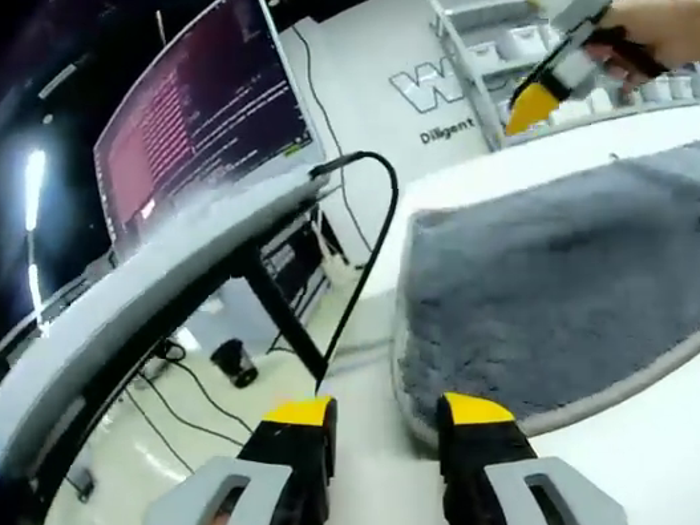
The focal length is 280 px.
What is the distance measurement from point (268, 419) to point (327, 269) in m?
2.776

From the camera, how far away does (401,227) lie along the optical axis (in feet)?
1.495

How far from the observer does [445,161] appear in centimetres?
245.3

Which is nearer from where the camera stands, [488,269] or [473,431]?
[473,431]

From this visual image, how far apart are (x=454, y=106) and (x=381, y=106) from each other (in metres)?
0.691

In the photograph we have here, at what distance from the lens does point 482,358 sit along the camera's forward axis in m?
0.132

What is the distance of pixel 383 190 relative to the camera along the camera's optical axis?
107.88 inches

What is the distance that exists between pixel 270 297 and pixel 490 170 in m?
0.546

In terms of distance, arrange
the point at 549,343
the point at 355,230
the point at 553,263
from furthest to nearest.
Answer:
the point at 355,230
the point at 553,263
the point at 549,343

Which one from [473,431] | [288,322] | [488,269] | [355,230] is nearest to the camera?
[473,431]

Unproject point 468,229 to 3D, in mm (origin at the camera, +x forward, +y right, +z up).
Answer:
(310, 138, 40)

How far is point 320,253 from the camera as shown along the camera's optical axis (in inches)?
109.77

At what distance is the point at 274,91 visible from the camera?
0.205m

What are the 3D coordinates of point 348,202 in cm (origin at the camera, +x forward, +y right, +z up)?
(289.2, -2.0, 61.9)

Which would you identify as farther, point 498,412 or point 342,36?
point 342,36

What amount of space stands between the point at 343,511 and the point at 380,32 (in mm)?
3112

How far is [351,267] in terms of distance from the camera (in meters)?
3.156

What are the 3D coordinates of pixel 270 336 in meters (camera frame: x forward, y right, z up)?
(2.085, -0.629, -0.567)

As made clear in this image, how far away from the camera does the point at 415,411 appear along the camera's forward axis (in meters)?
0.120

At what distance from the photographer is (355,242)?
119.97 inches

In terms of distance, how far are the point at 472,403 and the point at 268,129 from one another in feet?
0.790

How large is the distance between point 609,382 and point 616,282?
0.255 feet

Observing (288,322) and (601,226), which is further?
(288,322)
